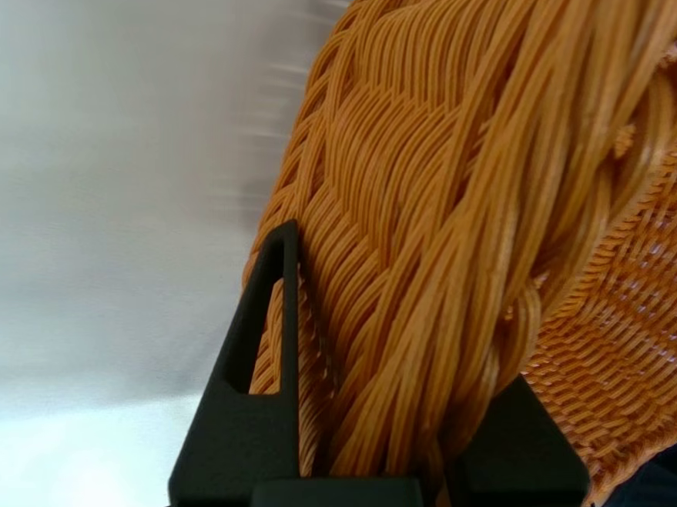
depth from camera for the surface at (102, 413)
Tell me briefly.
About 0.196 m.

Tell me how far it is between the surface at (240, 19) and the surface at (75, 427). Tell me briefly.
Roughly 0.168 m in a straight line.

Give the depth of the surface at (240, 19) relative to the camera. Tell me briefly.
Around 0.126 m.

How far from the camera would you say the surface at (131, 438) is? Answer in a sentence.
That's 0.214 m.

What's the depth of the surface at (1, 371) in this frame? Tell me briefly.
0.159 m from the camera.

